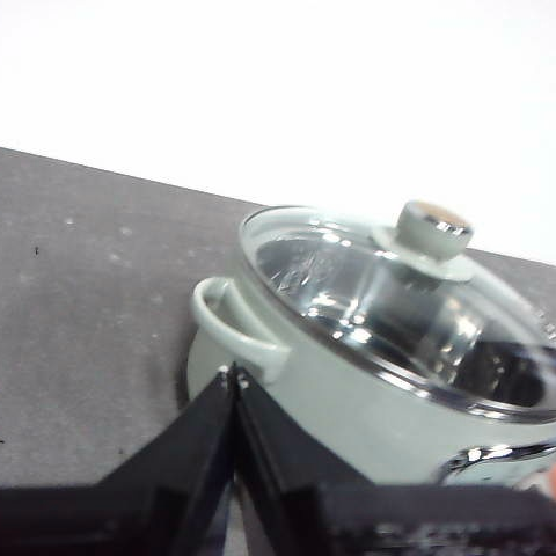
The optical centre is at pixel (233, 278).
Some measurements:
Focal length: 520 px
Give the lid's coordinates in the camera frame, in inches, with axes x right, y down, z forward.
7.3, 2.3, 16.7
